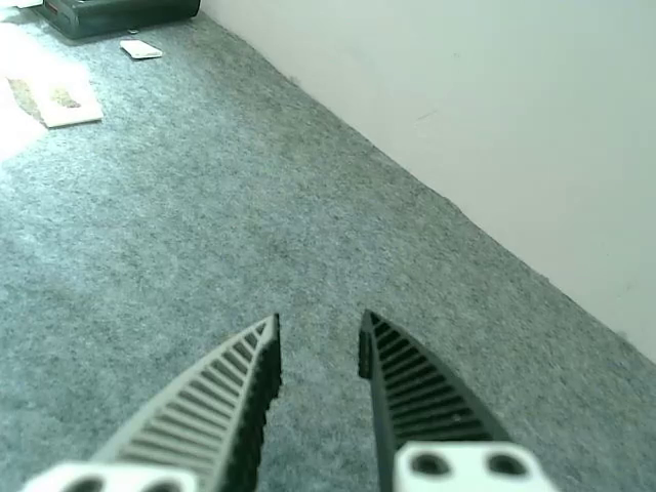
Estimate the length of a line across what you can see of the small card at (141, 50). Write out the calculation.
True span: about 3.1 cm
Edges: (122, 50), (159, 50)
Apparent span = 159 - 122 = 37 px
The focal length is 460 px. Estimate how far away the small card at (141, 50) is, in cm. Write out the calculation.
Depth = focal length * true span / apparent span = 460 * 3.1 / 37 = 38.5 cm
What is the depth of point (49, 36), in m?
0.349
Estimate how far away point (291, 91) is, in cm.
45.4
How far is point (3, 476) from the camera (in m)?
0.168
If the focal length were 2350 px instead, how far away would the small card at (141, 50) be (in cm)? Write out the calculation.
Depth = focal length * true span / apparent span = 2350 * 3.1 / 37 = 196.9 cm
